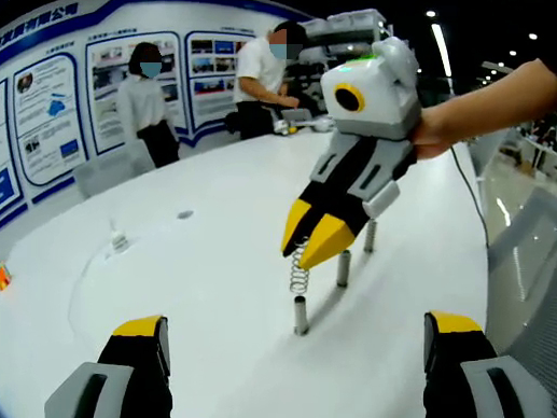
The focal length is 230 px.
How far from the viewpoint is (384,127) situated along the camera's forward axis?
0.159 metres

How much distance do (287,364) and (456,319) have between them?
0.178 meters

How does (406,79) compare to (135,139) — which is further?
(135,139)

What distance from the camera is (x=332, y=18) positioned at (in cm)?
183.4

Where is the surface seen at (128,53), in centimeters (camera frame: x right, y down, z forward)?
(-135.1, -137.0, 133.4)

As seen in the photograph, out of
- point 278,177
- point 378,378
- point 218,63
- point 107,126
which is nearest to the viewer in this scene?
point 378,378

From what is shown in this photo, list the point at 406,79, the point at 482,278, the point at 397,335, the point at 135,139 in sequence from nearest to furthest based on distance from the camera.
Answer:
the point at 406,79 → the point at 397,335 → the point at 482,278 → the point at 135,139

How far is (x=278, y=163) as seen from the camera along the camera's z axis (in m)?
0.804

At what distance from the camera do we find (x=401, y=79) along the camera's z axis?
0.435 ft

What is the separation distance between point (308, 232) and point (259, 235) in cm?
22.7

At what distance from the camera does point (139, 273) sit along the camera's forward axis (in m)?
0.330

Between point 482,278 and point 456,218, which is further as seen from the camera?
point 456,218

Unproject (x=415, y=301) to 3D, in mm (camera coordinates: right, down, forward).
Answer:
(174, 119, 238)

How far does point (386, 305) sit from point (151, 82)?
5.712 ft

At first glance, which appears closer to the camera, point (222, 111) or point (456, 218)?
point (456, 218)

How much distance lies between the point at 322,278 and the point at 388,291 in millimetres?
93

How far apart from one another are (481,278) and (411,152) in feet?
0.869

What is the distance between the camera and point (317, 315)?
248mm

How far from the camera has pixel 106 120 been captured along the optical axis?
1.438m

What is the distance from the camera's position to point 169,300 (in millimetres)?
280

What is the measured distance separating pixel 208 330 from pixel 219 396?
0.088 m

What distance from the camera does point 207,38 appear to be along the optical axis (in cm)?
182.3

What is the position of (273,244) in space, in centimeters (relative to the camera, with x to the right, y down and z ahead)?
(-0.9, 5.9, 38.2)
